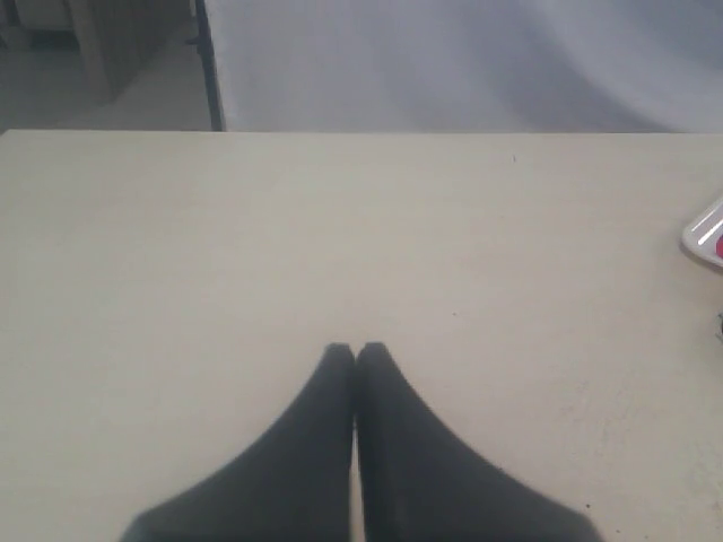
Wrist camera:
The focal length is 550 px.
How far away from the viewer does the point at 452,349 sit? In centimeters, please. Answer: about 37.4 cm
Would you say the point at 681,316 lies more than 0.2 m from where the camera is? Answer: yep
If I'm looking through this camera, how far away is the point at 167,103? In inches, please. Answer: about 92.7 in
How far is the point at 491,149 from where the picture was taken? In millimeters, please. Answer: about 629 mm
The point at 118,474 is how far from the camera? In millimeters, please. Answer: about 297 mm
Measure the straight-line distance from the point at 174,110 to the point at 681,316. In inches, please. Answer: about 87.6 in
